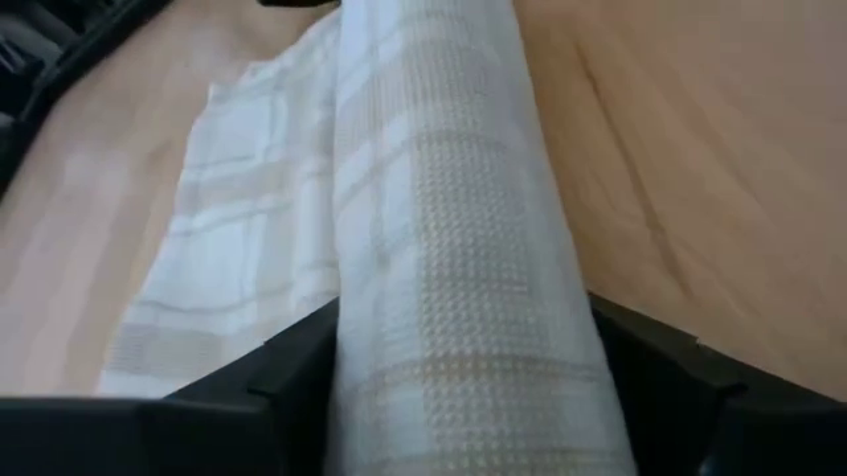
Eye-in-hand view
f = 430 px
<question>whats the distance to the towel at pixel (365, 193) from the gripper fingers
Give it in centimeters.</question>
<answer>4.0</answer>
